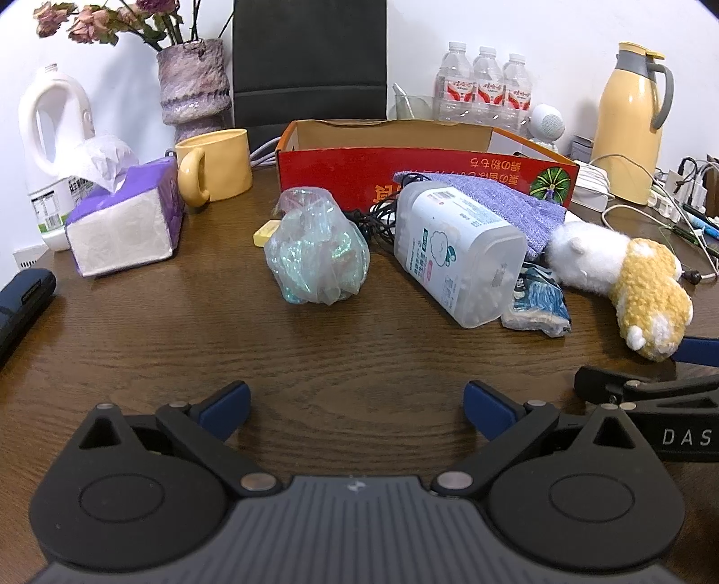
Would the crinkled plastic bag seen at <317, 254> go between two walls 140mm apart? -> Yes
At which pixel can you see the toppled cotton-swab jar, and how far away, in millimeters? -> <454, 252>, 177mm
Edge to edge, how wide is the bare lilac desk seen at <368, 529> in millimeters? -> Bare lilac desk not found
Give a pixel on a desk, and its distance along the optical axis in millimeters. -> <135, 324>, 199mm
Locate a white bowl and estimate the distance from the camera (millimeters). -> Not found
